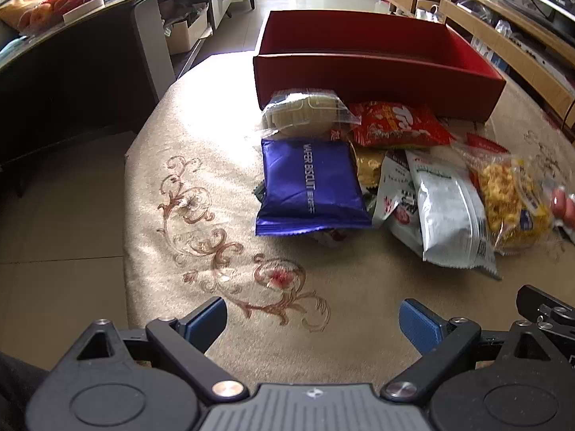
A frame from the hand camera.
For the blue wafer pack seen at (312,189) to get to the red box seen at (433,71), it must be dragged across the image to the right.
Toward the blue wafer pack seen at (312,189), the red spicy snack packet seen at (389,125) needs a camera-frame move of 7.3 centimetres to the left, 7.2 centimetres down and 5.6 centimetres back.
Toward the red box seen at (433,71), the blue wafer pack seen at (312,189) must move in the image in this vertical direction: up.
